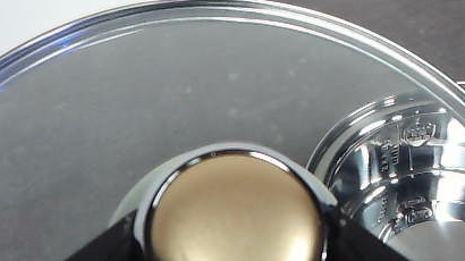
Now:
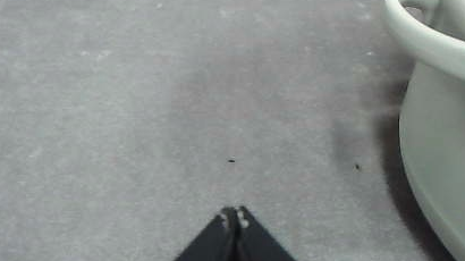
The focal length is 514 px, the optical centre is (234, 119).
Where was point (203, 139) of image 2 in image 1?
out of view
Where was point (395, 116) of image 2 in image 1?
hidden
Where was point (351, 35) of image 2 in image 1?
hidden
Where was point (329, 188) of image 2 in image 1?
out of view
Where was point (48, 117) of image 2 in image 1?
out of view
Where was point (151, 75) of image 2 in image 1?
hidden
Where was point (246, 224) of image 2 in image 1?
on the gripper
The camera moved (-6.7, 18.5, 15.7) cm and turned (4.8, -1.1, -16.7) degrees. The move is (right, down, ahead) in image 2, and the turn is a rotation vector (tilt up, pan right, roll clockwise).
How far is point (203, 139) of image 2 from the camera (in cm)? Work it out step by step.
Match in image 1: out of view, so can't triangulate
Depth by eye ≈ 32.0 cm
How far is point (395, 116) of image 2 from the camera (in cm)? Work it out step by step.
Match in image 1: hidden, so can't triangulate
Depth by eye ≈ 34.0 cm
